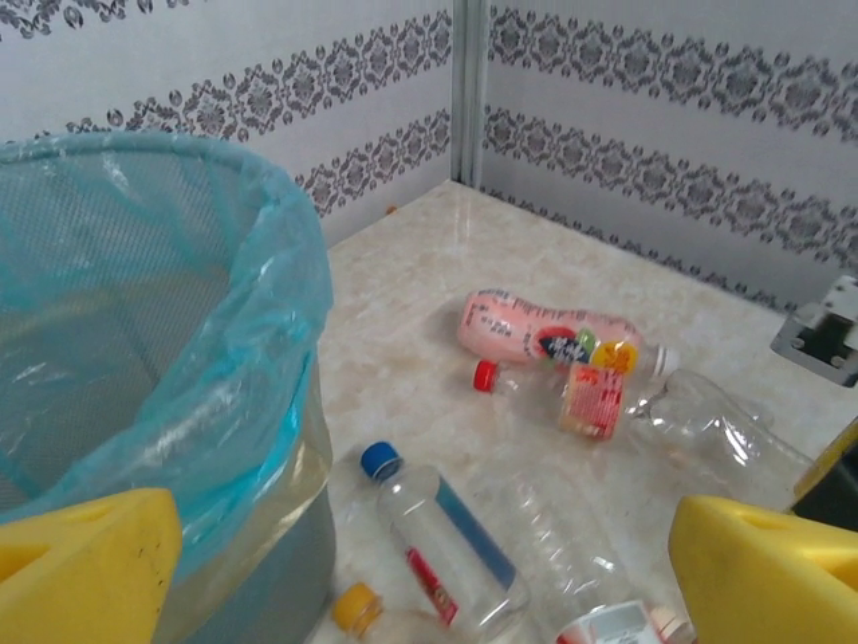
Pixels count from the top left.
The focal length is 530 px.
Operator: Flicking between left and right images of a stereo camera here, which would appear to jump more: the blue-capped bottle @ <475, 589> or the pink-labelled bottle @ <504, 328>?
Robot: The blue-capped bottle
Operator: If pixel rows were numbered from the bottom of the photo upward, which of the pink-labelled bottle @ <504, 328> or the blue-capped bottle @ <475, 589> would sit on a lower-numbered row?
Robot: The blue-capped bottle
